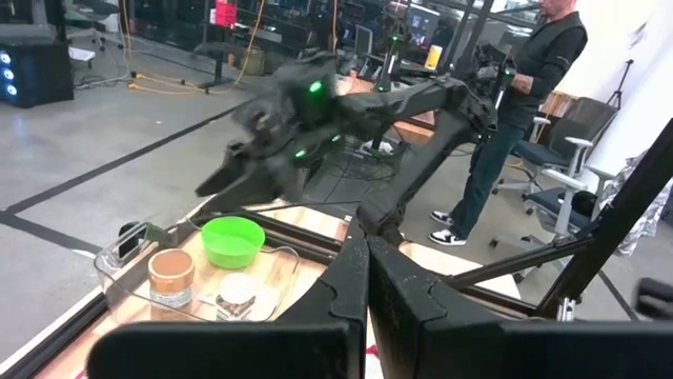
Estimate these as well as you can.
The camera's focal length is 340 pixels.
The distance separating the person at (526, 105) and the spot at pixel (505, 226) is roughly 1.39 m.
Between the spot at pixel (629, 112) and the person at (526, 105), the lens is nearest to the person at (526, 105).
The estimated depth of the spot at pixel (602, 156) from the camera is 3.19 m.
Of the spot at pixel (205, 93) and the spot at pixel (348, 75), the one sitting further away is the spot at pixel (205, 93).
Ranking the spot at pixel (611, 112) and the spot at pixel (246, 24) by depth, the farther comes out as the spot at pixel (246, 24).
